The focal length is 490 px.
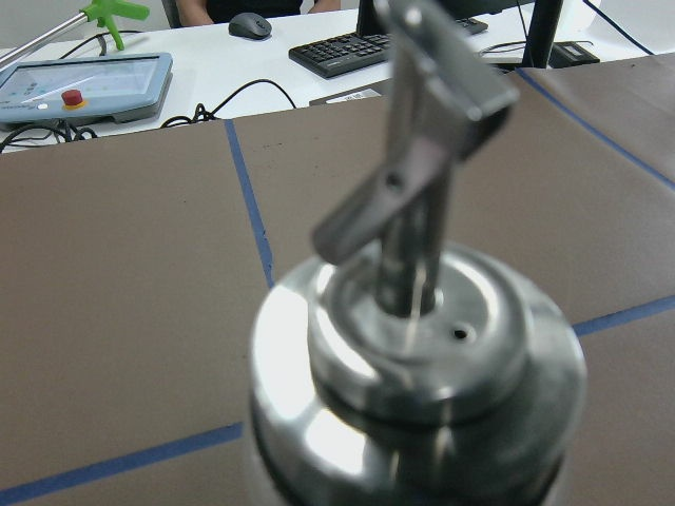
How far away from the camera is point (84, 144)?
1.788 feet

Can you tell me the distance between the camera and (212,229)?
436 millimetres

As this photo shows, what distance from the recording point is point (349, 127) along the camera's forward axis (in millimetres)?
571

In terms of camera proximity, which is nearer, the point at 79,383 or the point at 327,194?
the point at 79,383

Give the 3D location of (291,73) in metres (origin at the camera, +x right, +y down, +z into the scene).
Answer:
(-0.091, -0.344, 0.940)

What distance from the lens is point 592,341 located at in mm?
342

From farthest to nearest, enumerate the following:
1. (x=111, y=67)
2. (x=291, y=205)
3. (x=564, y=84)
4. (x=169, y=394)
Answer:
(x=111, y=67) → (x=564, y=84) → (x=291, y=205) → (x=169, y=394)

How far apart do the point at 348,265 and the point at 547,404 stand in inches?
3.50

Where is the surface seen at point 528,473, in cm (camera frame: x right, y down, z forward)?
(6.3, 7.4, 16.2)

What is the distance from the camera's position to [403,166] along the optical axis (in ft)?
0.43

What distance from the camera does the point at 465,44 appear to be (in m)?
0.12

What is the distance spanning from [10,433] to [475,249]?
35.4 cm

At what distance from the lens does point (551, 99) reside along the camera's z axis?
620 millimetres

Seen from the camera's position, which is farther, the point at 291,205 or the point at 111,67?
the point at 111,67

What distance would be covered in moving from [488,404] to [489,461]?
0.02 m

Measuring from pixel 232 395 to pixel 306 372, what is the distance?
0.489 ft

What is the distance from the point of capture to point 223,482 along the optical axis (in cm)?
27.2

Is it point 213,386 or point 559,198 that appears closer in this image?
point 213,386

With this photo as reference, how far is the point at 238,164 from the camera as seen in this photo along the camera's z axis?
51.4 centimetres

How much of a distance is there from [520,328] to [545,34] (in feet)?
2.32

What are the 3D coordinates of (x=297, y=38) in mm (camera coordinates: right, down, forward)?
(-90, -470, 1075)

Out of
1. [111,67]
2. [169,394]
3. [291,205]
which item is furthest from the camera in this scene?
[111,67]

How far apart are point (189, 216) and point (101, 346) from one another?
0.487 feet
